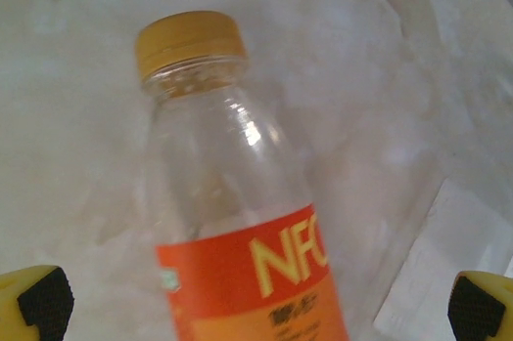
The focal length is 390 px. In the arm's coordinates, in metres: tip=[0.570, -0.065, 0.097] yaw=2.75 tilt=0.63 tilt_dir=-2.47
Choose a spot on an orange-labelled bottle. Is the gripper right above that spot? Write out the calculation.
Orange-labelled bottle: pixel (244, 234)
Where the gripper would land: (238, 272)
Error right in the image: about 0.001 m
Error up in the image: about 0.010 m
Image right, in the arm's axes = (cos(yaw), sin(yaw)) = (cos(2.75), sin(2.75)) = (-0.924, 0.382)
Image up, in the arm's axes = (-sin(yaw), cos(yaw)) = (-0.382, -0.924)
Move = error right * image right + error up * image up = 0.001 * (-0.924, 0.382) + 0.010 * (-0.382, -0.924) = (-0.005, -0.009) m
Goal = tip + move = (0.570, -0.065) + (-0.005, -0.009) = (0.565, -0.074) m
Length of the move = sqrt((-0.005)^2 + (-0.009)^2) = 0.010 m
Lined up (within 0.02 m)? 0.010 < 0.02, so yes
